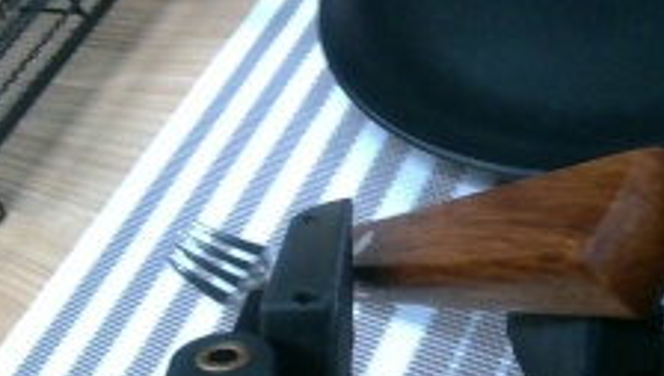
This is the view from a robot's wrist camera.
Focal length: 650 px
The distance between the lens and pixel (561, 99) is 201 mm.
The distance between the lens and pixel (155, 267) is 236 mm.
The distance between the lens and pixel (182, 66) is 310 mm.
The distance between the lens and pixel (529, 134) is 189 mm.
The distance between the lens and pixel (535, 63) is 215 mm.
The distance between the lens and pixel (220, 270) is 224 mm.
